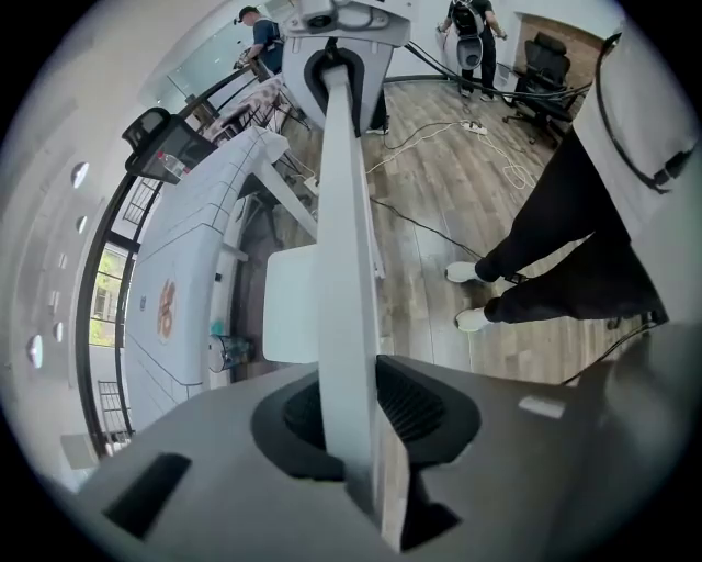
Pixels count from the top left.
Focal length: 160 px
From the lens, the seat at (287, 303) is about 54 cm away.
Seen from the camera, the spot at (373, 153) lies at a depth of 121 cm.
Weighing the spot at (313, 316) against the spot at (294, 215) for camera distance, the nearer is the spot at (313, 316).
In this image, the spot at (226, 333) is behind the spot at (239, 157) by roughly 67 cm.
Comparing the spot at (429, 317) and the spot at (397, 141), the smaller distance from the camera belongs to the spot at (429, 317).
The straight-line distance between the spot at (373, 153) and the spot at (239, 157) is 125 cm.
